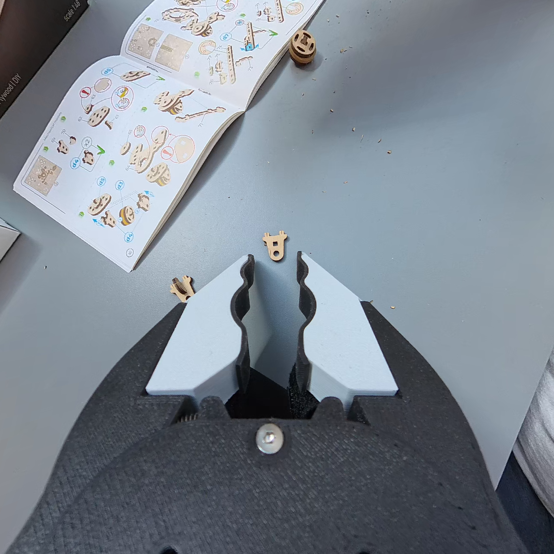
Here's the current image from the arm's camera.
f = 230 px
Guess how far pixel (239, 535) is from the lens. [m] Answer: 0.038
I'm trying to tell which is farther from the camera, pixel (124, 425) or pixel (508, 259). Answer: pixel (508, 259)
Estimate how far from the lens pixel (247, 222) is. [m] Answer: 0.165
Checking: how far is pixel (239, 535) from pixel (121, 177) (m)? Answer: 0.217
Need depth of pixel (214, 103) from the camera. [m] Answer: 0.183
